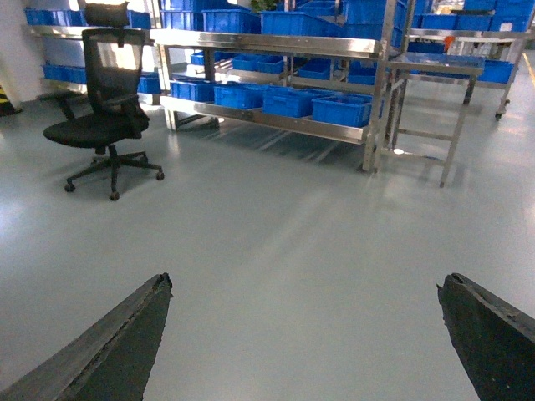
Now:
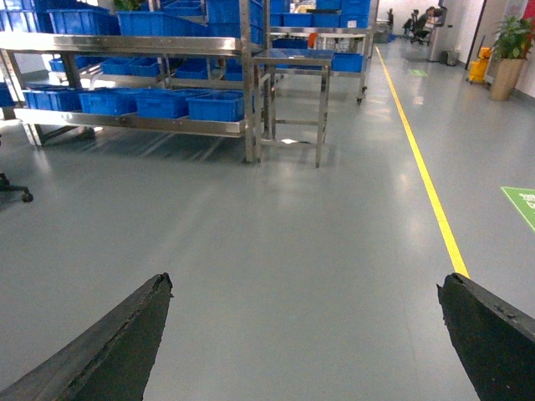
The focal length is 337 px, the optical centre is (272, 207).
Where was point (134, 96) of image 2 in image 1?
[261, 92]
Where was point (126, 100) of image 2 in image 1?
[254, 96]
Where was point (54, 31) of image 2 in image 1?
[204, 29]
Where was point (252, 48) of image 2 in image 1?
[390, 51]
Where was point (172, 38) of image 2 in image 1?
[310, 38]
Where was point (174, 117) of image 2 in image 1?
[296, 116]
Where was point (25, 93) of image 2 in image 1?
[171, 83]
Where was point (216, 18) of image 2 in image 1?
[355, 19]
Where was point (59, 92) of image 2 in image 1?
[198, 84]
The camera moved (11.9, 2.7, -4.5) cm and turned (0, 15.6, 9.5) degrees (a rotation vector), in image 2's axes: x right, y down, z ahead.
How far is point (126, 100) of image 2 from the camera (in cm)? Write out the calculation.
Same point in image 1: (254, 96)
Lens distortion: small
Corrected for the turn = (254, 96) rotated by (0, -15.6, -9.5) degrees = (139, 102)
Disparity in x = 139 - 126 = 13 px
Pixels from centre = 139 - 272 = -133 px
Depth = (focal length * move right - pixels from centre * move ahead) / disparity = (337 * 11.9 - (-133) * (-4.5)) / 13 = (4010.3 - 598.5) / 13 = 3411.8 / 13 = 262.4 cm
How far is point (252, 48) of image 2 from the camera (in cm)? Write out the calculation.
Same point in image 1: (390, 51)
Lens distortion: small
Corrected for the turn = (390, 51) rotated by (0, -15.6, -9.5) degrees = (269, 49)
Disparity in x = 269 - 252 = 17 px
Pixels from centre = 269 - 272 = -3 px
Depth = (focal length * move right - pixels from centre * move ahead) / disparity = (337 * 11.9 - (-3) * (-4.5)) / 17 = (4010.3 - 13.5) / 17 = 3996.8 / 17 = 235.1 cm
